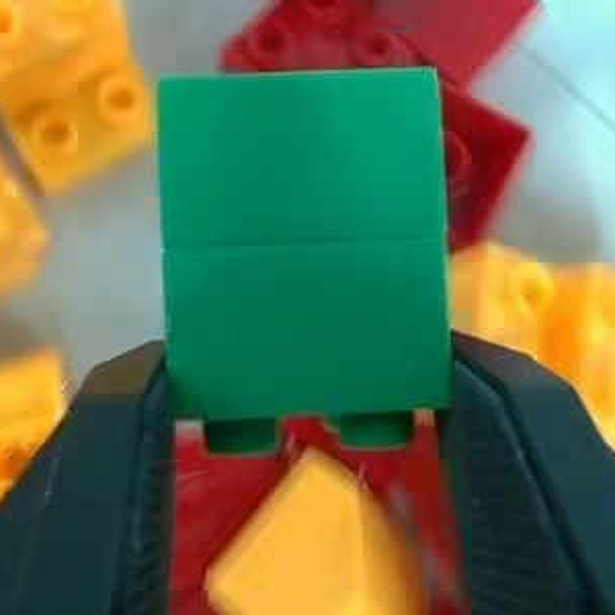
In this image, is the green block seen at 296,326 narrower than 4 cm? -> yes
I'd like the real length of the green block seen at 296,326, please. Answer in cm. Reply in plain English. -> In real life, the green block seen at 296,326 is about 3.1 cm long.
